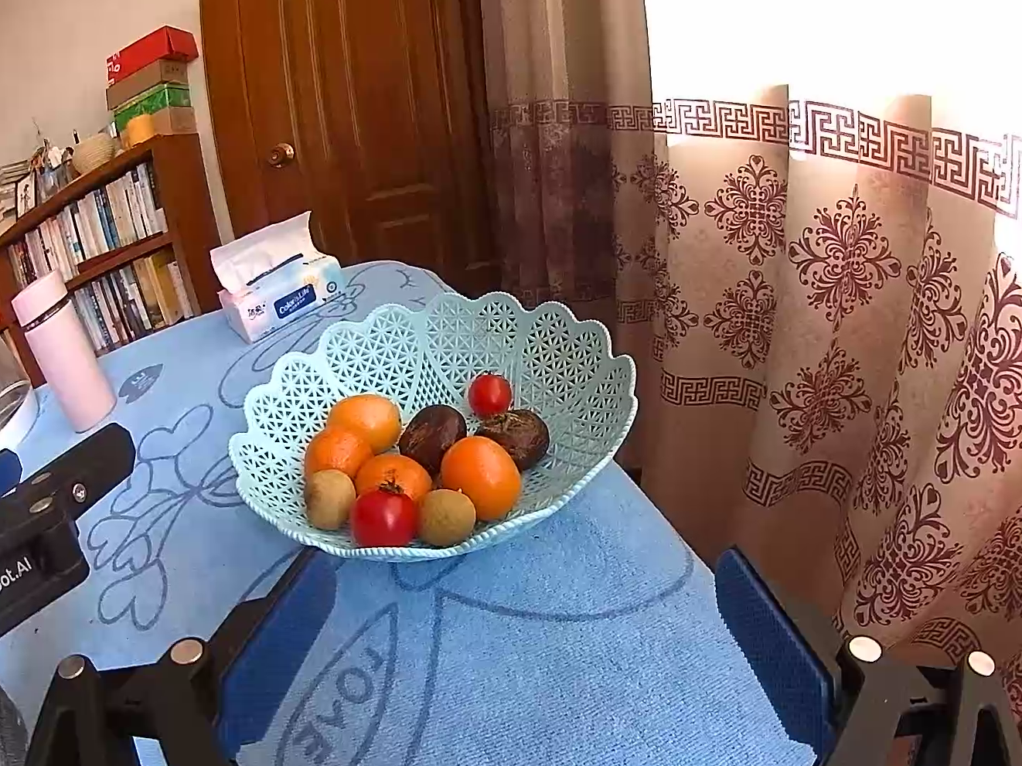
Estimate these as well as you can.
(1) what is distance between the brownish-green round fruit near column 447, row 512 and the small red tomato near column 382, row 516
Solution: Best guess: 2.8 centimeters.
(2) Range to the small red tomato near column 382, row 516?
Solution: 18.6 centimeters.
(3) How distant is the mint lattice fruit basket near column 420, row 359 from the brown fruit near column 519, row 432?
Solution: That's roughly 11.0 centimeters.
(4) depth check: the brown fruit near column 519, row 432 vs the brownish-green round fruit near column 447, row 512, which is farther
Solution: The brown fruit sits farther back.
